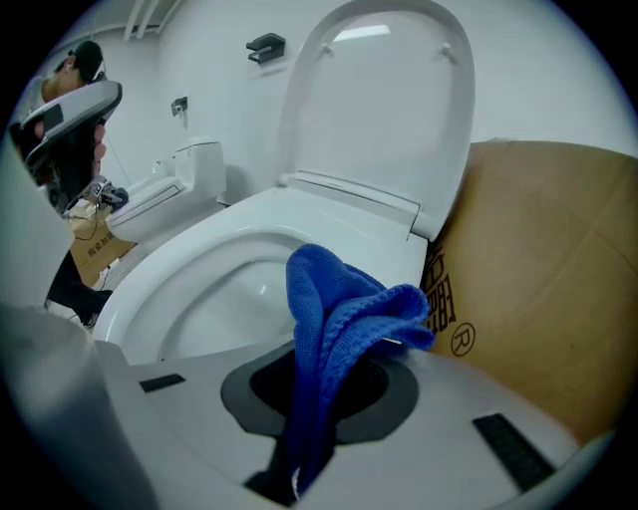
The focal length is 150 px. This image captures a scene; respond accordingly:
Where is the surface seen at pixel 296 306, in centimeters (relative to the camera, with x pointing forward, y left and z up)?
(8.0, 1.4, -2.8)

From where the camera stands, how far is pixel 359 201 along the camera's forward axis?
0.267 m

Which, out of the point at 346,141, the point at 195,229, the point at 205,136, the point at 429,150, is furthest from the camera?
the point at 205,136

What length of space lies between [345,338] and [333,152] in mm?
349

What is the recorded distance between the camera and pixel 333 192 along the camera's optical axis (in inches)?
11.43

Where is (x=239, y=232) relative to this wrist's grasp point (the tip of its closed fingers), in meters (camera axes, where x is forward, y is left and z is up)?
(0.125, 0.130, 0.093)

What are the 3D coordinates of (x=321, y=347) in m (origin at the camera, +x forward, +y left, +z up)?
(0.071, 0.000, -0.047)

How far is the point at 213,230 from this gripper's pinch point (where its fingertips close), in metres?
0.241

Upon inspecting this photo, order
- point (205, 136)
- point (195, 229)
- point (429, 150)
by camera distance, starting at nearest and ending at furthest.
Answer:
point (429, 150)
point (195, 229)
point (205, 136)

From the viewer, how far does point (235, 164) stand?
0.893 meters

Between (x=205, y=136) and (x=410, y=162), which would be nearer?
(x=410, y=162)

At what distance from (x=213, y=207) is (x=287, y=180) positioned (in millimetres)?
810

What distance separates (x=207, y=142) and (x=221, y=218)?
2.547 feet

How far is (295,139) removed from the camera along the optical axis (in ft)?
1.044

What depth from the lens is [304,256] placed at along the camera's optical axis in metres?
0.092

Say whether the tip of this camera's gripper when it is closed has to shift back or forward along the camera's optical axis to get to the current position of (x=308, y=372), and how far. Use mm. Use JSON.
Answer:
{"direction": "back", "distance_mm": 40}

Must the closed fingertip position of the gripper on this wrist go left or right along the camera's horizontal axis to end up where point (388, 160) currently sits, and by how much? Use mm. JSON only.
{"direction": "right", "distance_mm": 131}

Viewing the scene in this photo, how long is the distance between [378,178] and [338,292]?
0.853 ft

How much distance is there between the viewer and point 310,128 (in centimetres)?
29.0

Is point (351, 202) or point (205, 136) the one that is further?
point (205, 136)

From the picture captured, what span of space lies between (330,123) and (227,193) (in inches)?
48.06

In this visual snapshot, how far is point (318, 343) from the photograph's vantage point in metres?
0.072

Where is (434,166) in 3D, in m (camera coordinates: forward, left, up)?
(0.193, -0.187, 0.149)

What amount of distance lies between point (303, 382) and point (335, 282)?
61 millimetres

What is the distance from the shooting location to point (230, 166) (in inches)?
36.57

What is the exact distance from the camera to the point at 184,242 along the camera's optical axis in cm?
20.5

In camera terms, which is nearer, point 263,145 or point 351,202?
point 351,202
